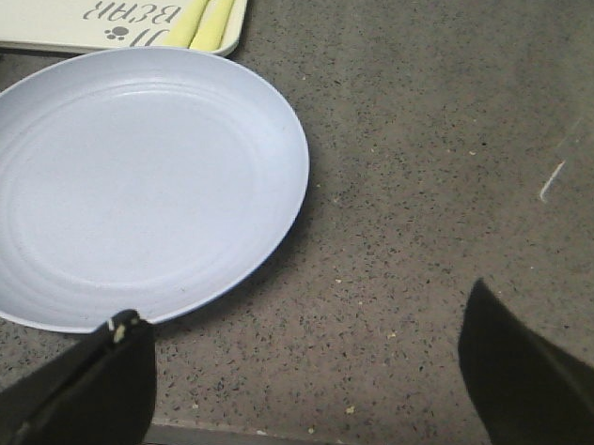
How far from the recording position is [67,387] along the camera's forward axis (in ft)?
0.262

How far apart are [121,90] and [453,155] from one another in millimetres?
255

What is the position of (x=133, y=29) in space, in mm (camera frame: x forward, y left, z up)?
(407, 144, 170)

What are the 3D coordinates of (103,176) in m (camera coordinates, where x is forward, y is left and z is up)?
(0.317, 0.132, 0.031)

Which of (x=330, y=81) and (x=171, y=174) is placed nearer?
(x=171, y=174)

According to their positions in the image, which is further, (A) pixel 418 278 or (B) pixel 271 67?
(B) pixel 271 67

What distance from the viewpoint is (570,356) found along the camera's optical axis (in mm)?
87

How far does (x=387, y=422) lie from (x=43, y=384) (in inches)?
7.68

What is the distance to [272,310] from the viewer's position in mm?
269

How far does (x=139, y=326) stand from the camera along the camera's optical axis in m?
0.107

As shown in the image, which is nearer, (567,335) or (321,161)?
(567,335)

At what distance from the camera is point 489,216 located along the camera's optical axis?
1.020 ft

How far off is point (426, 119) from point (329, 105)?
76mm

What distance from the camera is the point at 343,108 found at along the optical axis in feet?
1.193

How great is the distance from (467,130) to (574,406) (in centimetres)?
31.2

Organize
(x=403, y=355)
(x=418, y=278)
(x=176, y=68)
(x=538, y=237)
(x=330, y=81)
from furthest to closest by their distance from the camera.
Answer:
1. (x=330, y=81)
2. (x=176, y=68)
3. (x=538, y=237)
4. (x=418, y=278)
5. (x=403, y=355)

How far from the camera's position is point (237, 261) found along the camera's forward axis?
0.275 m

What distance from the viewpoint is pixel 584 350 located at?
0.862 ft

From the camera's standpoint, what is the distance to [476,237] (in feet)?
0.989

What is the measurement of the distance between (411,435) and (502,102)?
10.54 inches

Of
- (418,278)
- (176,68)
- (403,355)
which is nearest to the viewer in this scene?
(403,355)

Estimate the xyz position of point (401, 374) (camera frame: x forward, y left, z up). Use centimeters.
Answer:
(25.1, -5.6, -8.1)

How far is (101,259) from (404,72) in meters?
0.278
